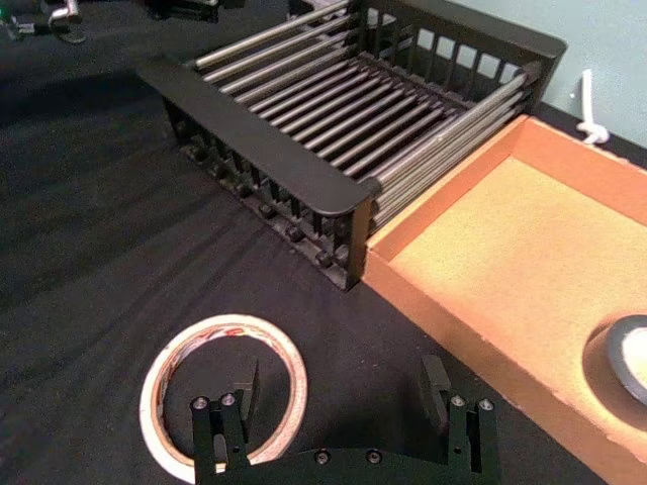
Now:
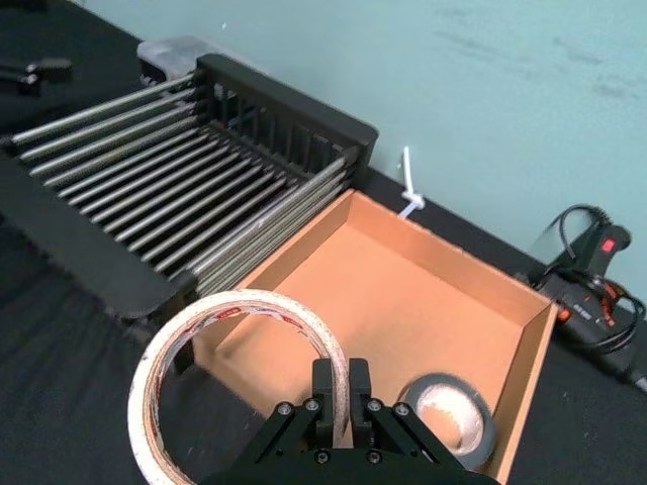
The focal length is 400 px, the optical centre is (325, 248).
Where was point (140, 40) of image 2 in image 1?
out of view
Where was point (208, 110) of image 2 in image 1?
[360, 41]
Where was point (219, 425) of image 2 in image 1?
[391, 343]
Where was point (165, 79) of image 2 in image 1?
[314, 10]
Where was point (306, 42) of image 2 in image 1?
out of view
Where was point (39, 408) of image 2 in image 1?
[226, 307]
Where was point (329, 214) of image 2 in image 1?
[501, 140]
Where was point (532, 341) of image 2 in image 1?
out of view
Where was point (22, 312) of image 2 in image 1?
[204, 224]
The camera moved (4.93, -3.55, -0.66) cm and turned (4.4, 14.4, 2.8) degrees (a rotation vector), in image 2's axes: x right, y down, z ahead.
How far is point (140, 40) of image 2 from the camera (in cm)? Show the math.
Match in image 1: out of view, so can't triangulate
Estimated depth ≈ 62.9 cm
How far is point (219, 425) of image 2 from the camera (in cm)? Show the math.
Match in image 1: (391, 343)
Lens distortion: small
Without the rotation = (391, 343) rotated by (-4.4, -14.4, -2.8) degrees = (295, 374)
Shift in x = 295 − 219 = 76 px
Pixels from centre = 295 − 325 = -30 px
Depth = (focal length × move right − pixels from centre × move ahead) / shift = (400 × 4.93 − (-30) × (-0.66)) / 76 = (1972 − 19.8) / 76 = 1952.2 / 76 = 25.7 cm
